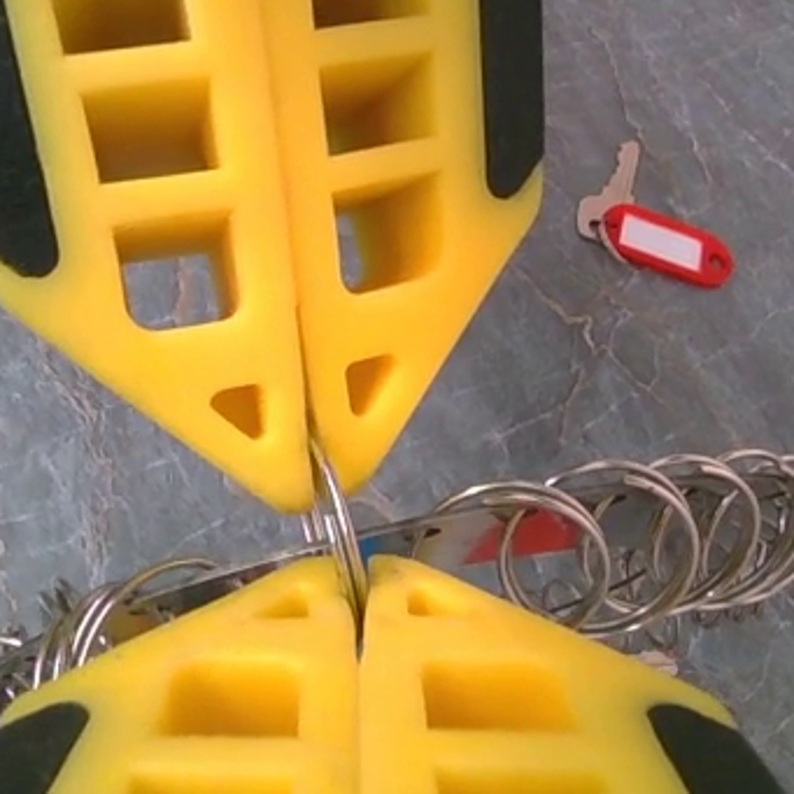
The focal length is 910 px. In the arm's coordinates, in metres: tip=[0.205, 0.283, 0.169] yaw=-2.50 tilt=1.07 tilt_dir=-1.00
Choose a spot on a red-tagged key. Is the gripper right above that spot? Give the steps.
Red-tagged key: pixel (660, 243)
Going straight down, the gripper lands at: (292, 777)
Offset right in the image ≈ 0.121 m
Offset up in the image ≈ 0.164 m
Image right, in the arm's axes = (cos(yaw), sin(yaw)) = (cos(-2.50), sin(-2.50)) = (-0.801, -0.598)
Image up, in the arm's axes = (-sin(yaw), cos(yaw)) = (0.598, -0.801)
Move = offset right · image right + offset up · image up = 0.121 · (-0.801, -0.598) + 0.164 · (0.598, -0.801) = (0.001, -0.204) m
Goal = tip + move = (0.205, 0.283) + (0.001, -0.204) = (0.206, 0.079) m
Distance to move = √(0.001² + (-0.204)²) = 0.204 m
Lined up (within 0.02 m)? 0.204 ≥ 0.02, so no
